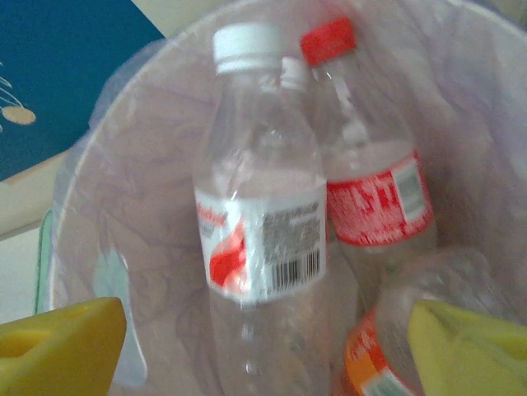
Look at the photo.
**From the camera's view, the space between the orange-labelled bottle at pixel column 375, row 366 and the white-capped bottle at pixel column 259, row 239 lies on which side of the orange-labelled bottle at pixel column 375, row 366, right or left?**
left

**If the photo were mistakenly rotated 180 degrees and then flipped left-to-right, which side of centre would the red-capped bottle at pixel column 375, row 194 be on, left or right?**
right

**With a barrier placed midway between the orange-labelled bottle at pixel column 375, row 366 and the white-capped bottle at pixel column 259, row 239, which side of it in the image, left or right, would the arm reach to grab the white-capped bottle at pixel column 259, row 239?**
left

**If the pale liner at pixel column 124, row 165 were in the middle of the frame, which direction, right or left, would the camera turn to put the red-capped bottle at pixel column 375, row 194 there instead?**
right

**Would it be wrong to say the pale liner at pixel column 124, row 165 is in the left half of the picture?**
no

